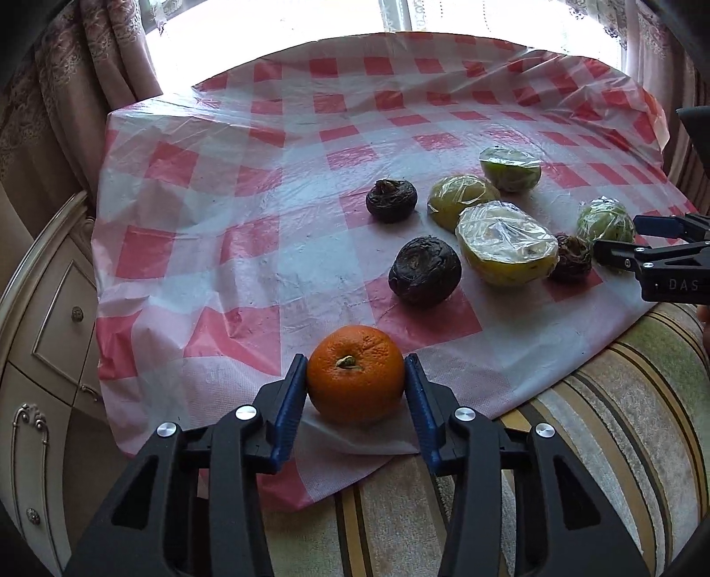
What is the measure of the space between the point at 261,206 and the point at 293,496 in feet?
0.837

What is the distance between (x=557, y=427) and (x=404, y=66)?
25.13 inches

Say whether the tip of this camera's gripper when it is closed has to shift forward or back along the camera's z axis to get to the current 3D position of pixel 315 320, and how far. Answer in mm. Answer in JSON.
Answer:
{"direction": "forward", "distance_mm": 34}

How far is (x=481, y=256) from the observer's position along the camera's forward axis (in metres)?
0.131

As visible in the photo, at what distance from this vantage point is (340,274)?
18.4 centimetres

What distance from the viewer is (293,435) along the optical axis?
83 millimetres

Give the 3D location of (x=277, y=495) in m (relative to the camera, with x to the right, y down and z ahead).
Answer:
(-0.033, 0.084, 0.088)

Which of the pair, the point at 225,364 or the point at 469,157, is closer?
the point at 225,364

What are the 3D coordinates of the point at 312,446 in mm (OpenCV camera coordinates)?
(-19, 65, 104)

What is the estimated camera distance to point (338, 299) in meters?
0.171

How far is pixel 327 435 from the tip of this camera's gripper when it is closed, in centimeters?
3.7

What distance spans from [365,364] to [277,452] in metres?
0.049

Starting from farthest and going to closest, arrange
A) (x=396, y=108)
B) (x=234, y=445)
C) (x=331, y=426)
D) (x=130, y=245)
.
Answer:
(x=396, y=108)
(x=130, y=245)
(x=331, y=426)
(x=234, y=445)

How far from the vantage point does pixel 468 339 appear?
0.139 metres

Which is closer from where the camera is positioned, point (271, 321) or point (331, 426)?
point (331, 426)

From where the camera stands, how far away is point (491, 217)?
0.494 feet

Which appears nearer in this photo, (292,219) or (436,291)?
(436,291)

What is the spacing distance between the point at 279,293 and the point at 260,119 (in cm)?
34.9

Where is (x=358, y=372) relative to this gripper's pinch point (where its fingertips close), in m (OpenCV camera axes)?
(0.001, -0.005, -0.029)

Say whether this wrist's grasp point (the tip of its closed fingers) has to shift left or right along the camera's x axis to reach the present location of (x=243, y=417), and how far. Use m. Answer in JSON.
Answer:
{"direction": "left", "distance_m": 0.034}

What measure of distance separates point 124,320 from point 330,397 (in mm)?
173

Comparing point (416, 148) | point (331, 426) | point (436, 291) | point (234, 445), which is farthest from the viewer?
point (416, 148)

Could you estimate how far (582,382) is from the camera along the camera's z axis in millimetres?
103

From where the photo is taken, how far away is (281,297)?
0.589 ft

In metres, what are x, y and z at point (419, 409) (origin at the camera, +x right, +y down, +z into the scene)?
(0.022, 0.039, 0.087)

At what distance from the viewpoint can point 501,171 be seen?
0.616 feet

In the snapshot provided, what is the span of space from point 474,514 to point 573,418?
0.095 metres
